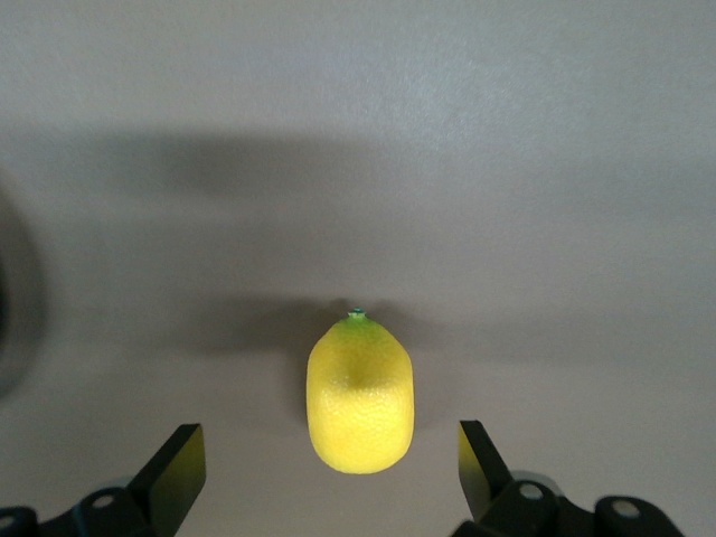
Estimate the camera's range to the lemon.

Measured from the camera, the lemon is 21.6 centimetres away.

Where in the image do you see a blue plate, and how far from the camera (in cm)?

I can't tell, because I don't see any blue plate.

